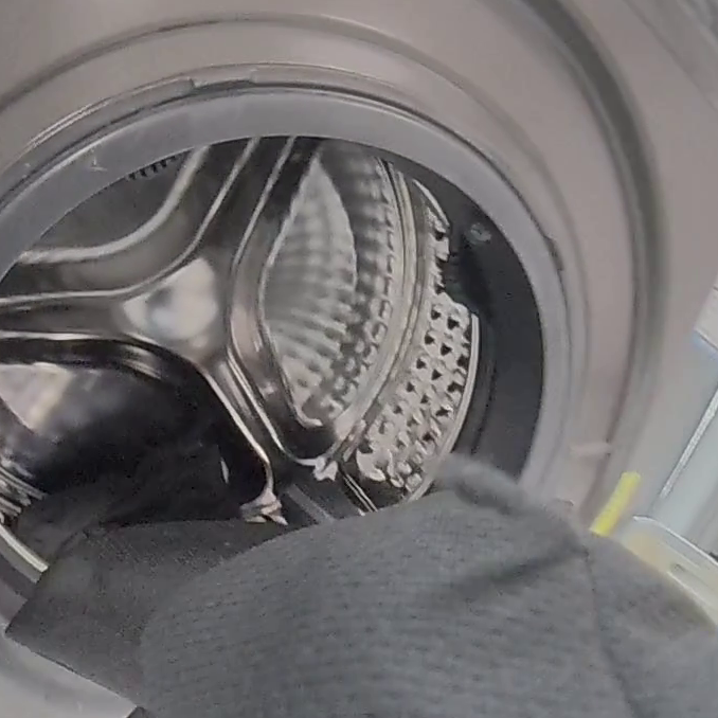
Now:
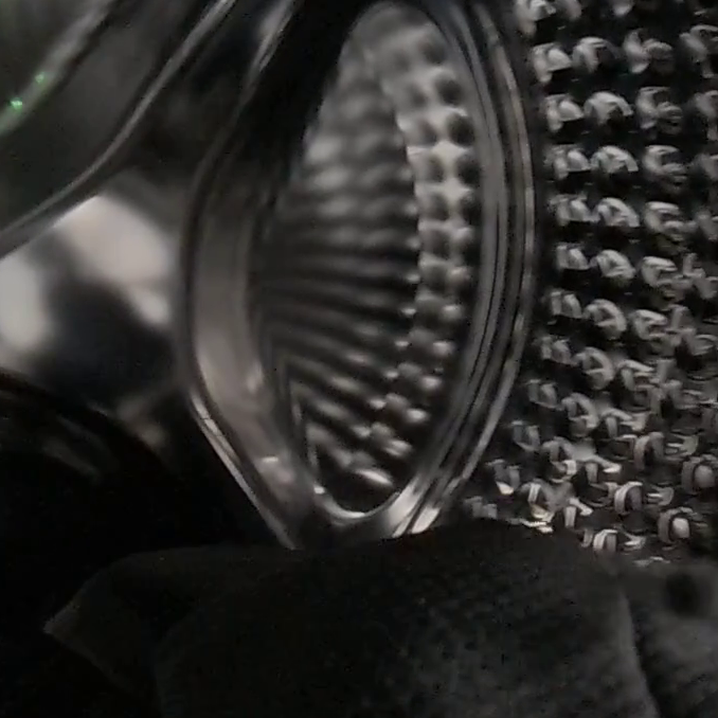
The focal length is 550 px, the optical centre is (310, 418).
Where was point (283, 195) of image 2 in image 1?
[269, 255]
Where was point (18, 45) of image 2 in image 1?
[140, 186]
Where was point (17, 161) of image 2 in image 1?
[145, 247]
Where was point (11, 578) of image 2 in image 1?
[125, 448]
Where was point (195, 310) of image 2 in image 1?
[226, 313]
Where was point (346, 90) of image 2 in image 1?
[303, 195]
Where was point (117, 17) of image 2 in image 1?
[187, 172]
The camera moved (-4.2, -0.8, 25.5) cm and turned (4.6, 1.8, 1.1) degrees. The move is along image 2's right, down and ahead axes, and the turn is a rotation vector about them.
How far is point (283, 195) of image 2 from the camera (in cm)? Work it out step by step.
In image 1: (269, 255)
Lens distortion: too large to triangulate
Estimated depth ≈ 23.0 cm
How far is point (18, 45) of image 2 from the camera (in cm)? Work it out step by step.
In image 1: (140, 186)
Lens distortion: too large to triangulate
Estimated depth ≈ 17.3 cm
